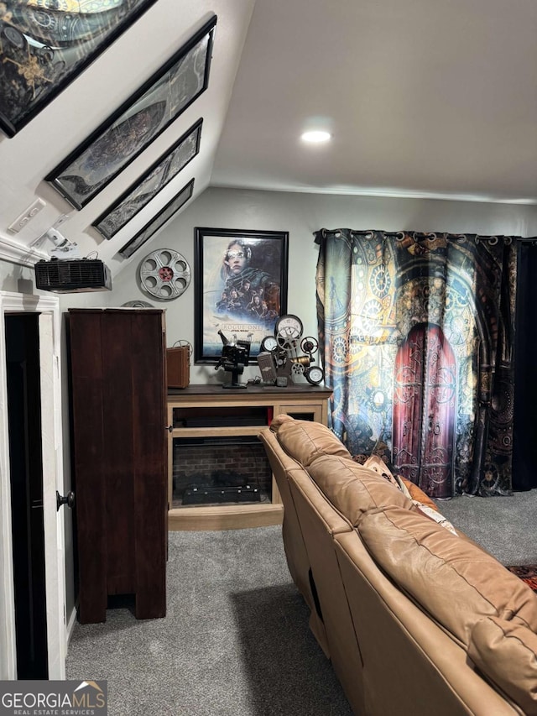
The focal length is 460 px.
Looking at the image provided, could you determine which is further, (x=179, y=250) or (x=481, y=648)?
(x=179, y=250)

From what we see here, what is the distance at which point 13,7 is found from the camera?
74 cm

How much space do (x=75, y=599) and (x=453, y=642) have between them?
212 cm

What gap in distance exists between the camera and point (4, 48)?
759mm

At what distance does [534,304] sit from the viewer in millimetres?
4270

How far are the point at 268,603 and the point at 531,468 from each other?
3070 millimetres

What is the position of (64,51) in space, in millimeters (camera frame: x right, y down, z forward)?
(-394, -591, 896)

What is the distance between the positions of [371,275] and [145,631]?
304cm

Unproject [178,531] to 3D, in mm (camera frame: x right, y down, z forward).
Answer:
(-661, 1273, 3402)

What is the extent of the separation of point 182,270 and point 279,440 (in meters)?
2.02

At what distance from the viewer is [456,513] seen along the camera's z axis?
381 centimetres

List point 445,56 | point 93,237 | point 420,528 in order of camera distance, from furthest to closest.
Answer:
point 93,237 > point 445,56 > point 420,528

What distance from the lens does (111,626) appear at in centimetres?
237

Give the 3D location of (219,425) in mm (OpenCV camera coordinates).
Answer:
(-370, 513, 3502)

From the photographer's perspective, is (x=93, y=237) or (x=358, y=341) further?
(x=358, y=341)

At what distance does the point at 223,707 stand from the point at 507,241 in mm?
3998

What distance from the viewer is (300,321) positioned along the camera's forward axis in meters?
3.95

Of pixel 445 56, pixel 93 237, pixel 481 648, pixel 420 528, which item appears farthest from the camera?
pixel 93 237

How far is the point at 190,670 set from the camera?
2.05 m

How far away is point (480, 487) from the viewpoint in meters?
4.19

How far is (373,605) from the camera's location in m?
1.20

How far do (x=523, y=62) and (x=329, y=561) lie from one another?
6.67 ft
